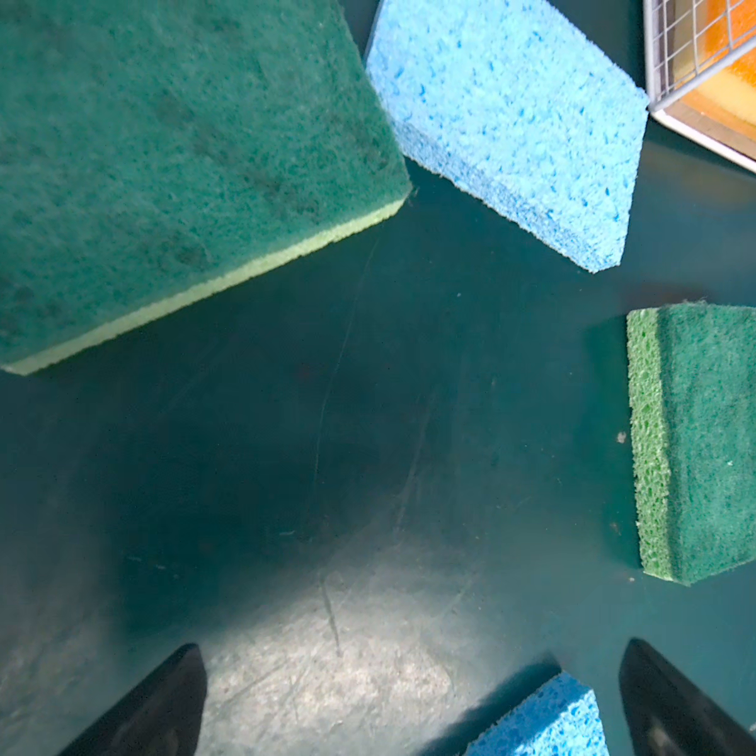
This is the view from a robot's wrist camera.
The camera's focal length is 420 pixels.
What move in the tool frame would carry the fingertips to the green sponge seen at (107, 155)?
The fingertips will meet the green sponge seen at (107, 155) after a gripper-frame move of 6.9 centimeters to the left, 9.1 centimeters up and 4.6 centimeters forward.
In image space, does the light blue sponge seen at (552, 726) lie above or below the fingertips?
In the camera image, the light blue sponge seen at (552, 726) is below the fingertips.
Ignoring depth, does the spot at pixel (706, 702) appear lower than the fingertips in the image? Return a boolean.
True.
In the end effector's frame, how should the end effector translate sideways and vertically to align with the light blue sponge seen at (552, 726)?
Aligning the claw with the light blue sponge seen at (552, 726) in the gripper's frame takes 5.0 centimeters to the right and 8.0 centimeters down.
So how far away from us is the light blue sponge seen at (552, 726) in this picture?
The light blue sponge seen at (552, 726) lies at roughly 15.3 centimeters from the camera.
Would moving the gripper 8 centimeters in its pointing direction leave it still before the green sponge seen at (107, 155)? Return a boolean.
False
